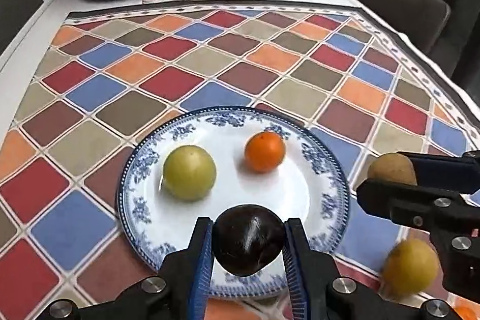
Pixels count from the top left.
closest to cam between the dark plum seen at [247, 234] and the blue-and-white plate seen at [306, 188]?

the dark plum

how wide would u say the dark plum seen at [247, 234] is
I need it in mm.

Probably around 27 mm.

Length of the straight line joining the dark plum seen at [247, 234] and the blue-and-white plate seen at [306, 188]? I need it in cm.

Approximately 20.9 cm.

